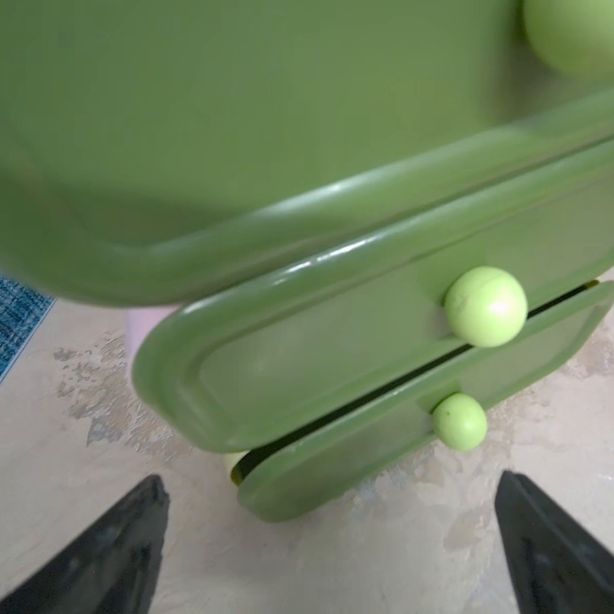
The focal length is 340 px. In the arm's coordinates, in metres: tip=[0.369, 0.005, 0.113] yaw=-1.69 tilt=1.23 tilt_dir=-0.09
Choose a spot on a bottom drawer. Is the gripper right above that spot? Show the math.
Bottom drawer: at (334, 451)
Where the gripper would land: (354, 558)
Offset right in the image ≈ -0.005 m
Offset up in the image ≈ 0.025 m
Image right, in the arm's axes = (cos(yaw), sin(yaw)) = (cos(-1.69), sin(-1.69)) = (-0.119, -0.993)
Image up, in the arm's axes = (-sin(yaw), cos(yaw)) = (0.993, -0.119)
Move = offset right × image right + offset up × image up = -0.005 × (-0.119, -0.993) + 0.025 × (0.993, -0.119) = (0.025, 0.002) m
Goal = tip + move = (0.369, 0.005) + (0.025, 0.002) = (0.394, 0.007) m
Length of the move = √(0.025² + 0.002²) = 0.025 m
Lined up (within 0.02 m)? 0.025 ≥ 0.02, so no
